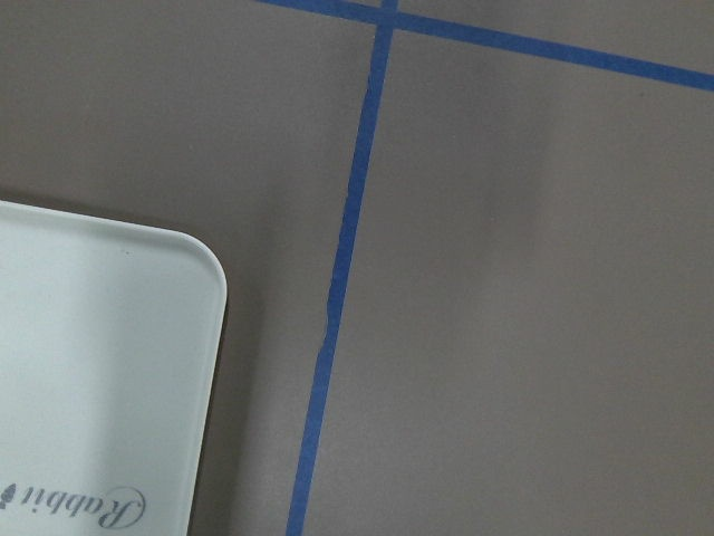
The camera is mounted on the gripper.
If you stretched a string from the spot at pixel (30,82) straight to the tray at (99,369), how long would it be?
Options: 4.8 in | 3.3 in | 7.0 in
7.0 in
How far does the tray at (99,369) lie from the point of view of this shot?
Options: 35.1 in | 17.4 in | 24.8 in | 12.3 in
12.3 in
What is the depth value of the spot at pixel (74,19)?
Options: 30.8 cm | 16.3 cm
30.8 cm
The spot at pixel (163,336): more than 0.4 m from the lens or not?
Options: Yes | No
No
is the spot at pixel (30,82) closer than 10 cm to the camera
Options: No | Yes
No
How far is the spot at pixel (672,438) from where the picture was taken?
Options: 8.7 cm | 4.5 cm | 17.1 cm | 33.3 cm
33.3 cm
